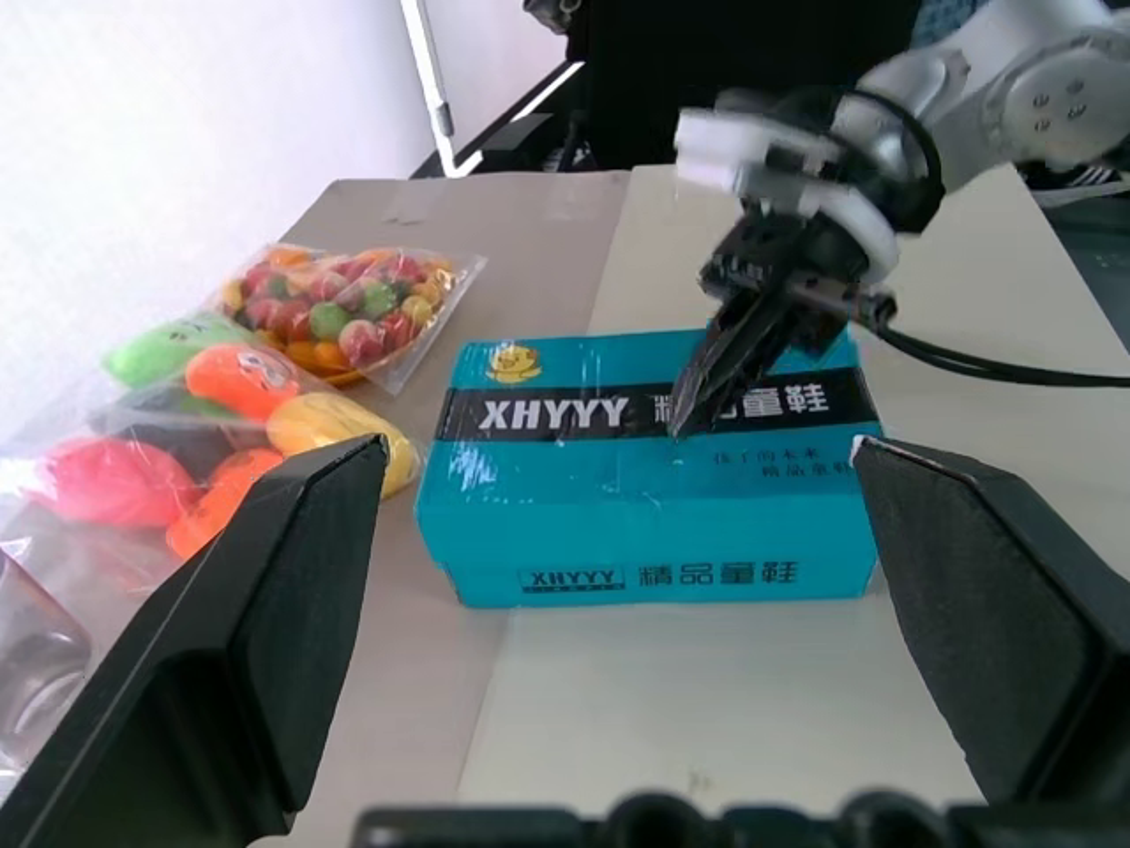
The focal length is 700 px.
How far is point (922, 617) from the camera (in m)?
0.085
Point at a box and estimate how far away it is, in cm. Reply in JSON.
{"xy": [562, 499], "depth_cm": 29.8}
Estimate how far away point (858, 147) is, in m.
0.278
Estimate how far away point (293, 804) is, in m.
0.069
